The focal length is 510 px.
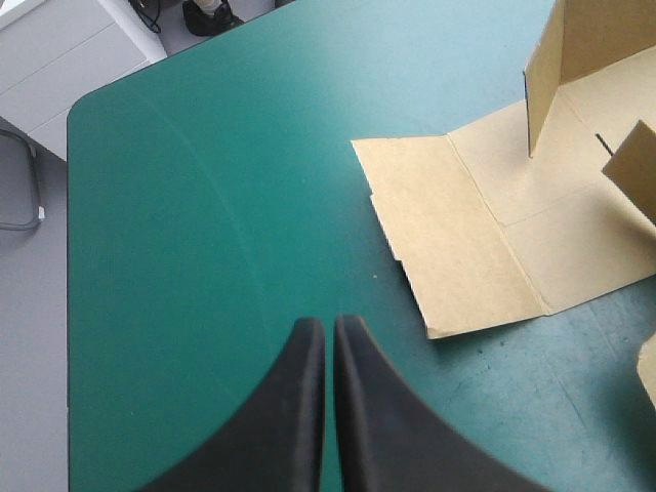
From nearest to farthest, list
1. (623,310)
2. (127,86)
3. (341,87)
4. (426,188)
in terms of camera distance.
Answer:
(623,310) → (426,188) → (341,87) → (127,86)

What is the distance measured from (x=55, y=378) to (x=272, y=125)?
129.6 cm

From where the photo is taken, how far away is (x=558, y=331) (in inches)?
14.45

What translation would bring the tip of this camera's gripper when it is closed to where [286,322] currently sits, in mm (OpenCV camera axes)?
(-34, 55, 311)

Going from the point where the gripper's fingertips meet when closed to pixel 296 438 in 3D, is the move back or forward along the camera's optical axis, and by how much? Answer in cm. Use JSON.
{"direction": "back", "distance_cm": 5.0}

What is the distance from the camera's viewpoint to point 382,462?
63 mm

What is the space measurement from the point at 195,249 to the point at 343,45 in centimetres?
26.3

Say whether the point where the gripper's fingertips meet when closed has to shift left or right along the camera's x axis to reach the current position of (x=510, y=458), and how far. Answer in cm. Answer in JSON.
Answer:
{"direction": "right", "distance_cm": 12.4}

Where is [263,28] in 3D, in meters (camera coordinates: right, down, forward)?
(-0.069, -0.221, 0.585)

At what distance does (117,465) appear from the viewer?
1.388 ft

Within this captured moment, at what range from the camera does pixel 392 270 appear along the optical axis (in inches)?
16.62

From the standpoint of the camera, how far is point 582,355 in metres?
0.357

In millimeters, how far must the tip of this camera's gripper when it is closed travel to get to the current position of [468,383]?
285

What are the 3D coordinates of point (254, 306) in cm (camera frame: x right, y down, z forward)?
(-6.1, 7.6, 44.6)

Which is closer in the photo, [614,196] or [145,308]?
[614,196]

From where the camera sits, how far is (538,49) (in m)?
0.361

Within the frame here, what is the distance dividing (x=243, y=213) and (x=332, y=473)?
0.239m

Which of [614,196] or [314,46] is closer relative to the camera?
[614,196]

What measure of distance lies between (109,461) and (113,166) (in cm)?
30.1

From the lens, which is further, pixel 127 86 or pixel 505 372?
pixel 127 86

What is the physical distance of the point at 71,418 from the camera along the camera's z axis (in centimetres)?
45.3

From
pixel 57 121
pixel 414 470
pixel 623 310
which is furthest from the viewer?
pixel 57 121

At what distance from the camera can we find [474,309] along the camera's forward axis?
0.379 m

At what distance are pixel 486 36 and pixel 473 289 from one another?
255 millimetres

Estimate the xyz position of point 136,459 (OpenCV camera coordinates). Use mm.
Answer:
(-154, 197, 421)

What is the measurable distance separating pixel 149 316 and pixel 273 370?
416 millimetres

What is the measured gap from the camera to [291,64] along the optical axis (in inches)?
21.64
